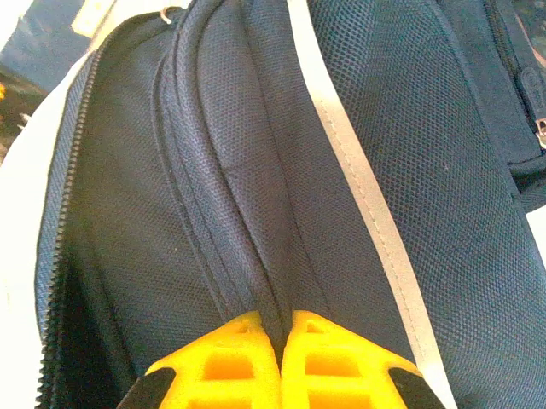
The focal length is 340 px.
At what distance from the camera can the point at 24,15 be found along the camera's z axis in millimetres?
411

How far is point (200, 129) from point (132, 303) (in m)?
0.059

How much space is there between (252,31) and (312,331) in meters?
0.081

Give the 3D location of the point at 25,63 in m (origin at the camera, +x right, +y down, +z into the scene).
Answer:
(-0.293, -0.172, 0.395)

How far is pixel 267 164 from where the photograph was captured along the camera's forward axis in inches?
3.45

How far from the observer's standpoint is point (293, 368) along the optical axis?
0.205ft

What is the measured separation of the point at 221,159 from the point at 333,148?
0.033 m

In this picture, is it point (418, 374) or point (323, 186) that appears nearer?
point (418, 374)

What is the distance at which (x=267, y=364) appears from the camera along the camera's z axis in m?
0.064

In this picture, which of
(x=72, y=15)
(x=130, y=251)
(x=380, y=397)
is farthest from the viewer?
(x=72, y=15)

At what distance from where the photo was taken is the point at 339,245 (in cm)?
10.0

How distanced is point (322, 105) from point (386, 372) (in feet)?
0.221

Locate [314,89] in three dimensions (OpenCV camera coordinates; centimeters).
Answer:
(1.2, -3.3, 9.3)

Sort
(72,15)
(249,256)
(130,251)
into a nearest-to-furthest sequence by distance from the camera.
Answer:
(249,256)
(130,251)
(72,15)

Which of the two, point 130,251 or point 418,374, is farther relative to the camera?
point 130,251

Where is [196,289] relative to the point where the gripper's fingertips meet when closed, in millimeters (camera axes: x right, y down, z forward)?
(-24, -11, 5)

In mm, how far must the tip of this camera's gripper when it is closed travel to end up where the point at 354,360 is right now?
30

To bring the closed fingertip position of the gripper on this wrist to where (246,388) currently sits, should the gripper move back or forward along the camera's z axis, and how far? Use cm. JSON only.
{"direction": "back", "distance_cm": 3.6}

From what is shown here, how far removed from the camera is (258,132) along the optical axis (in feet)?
0.284

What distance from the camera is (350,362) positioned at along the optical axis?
6.8 cm

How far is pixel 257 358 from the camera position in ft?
0.219

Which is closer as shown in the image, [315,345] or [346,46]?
[315,345]

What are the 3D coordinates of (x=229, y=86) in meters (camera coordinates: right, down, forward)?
(-0.011, -0.031, 0.085)

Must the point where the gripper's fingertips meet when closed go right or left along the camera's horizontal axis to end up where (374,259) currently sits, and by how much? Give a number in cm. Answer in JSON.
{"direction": "right", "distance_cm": 2.8}

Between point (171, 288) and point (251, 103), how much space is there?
0.189 ft

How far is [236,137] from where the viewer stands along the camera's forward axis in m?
0.084
